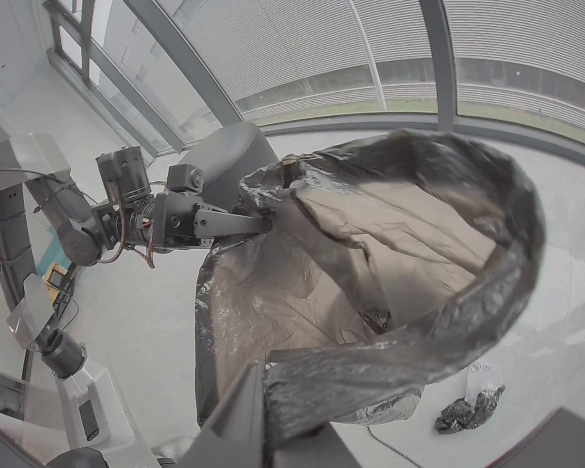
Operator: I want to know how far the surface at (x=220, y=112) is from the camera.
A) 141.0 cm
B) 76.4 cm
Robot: A)
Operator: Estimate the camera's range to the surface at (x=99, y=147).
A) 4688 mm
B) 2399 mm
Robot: B)
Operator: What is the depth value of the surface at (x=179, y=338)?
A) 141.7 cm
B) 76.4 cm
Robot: B)
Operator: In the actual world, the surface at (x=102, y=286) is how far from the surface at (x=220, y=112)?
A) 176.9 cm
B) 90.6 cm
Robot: A)
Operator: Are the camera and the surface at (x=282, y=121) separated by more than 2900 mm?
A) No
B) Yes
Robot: A)
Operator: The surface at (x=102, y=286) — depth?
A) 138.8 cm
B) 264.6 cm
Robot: A)
